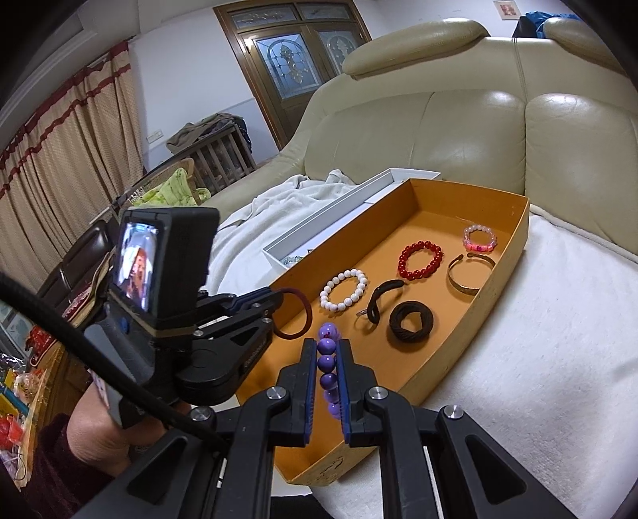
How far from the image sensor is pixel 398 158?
487mm

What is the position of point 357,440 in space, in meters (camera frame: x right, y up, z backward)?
(0.011, -0.051, -0.067)

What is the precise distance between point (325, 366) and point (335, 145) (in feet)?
2.351

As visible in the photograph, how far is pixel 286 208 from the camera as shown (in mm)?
585

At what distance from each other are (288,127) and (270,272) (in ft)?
9.279

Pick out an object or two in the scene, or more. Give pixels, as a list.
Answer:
- purple bead bracelet (327, 361)

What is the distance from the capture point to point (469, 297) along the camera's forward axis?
0.224 m

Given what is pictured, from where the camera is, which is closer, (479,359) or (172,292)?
(172,292)

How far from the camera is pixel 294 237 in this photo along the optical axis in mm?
432

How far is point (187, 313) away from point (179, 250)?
0.101 ft

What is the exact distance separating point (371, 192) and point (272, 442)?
49.7 cm

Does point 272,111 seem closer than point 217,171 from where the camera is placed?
No

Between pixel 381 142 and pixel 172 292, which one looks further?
pixel 381 142

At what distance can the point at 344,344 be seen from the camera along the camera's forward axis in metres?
0.117

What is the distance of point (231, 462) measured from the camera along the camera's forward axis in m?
0.048

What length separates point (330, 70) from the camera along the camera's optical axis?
8.069 ft

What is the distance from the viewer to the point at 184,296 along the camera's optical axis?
0.330 feet

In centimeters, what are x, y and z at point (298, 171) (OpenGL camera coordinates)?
(-8.9, 40.6, -83.7)
